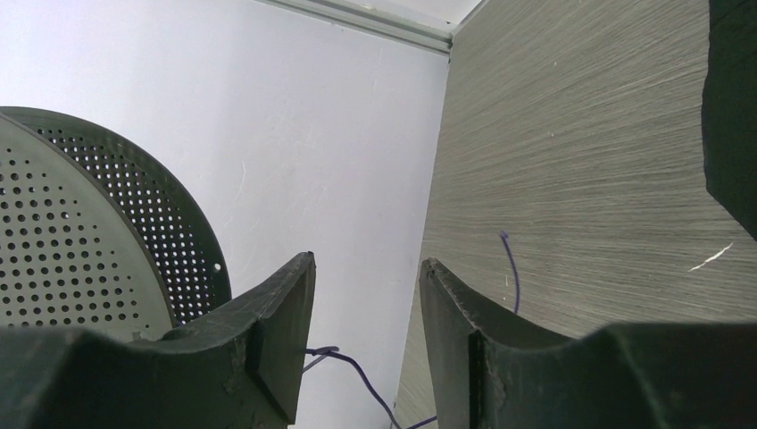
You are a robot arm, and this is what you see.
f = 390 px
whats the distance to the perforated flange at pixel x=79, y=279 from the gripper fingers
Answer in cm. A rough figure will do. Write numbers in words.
ten centimetres
